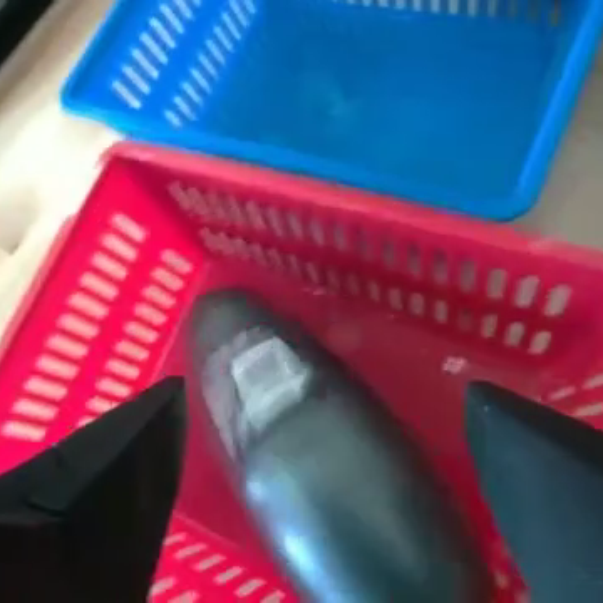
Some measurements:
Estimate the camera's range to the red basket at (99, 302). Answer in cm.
The red basket at (99, 302) sits about 18 centimetres away.
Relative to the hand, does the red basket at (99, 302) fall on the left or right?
Left!
